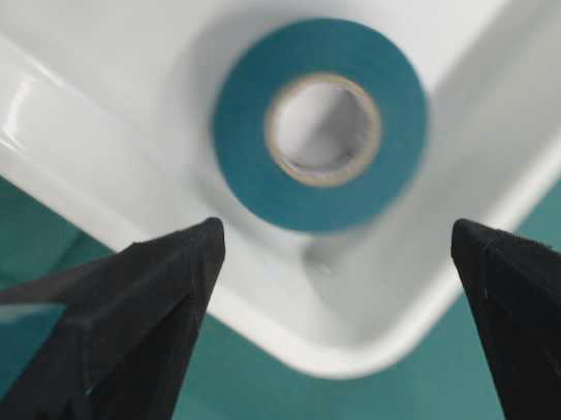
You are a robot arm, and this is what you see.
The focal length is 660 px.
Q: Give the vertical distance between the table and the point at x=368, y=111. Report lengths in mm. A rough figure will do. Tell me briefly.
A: It's 18mm up.
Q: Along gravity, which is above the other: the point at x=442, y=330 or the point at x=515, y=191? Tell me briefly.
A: The point at x=515, y=191 is higher.
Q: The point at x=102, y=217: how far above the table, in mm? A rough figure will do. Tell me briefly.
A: Its height is 37mm.
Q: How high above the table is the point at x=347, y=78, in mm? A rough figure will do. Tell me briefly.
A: It's 18mm up.
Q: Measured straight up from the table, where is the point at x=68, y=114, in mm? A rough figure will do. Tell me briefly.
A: Its height is 0mm.
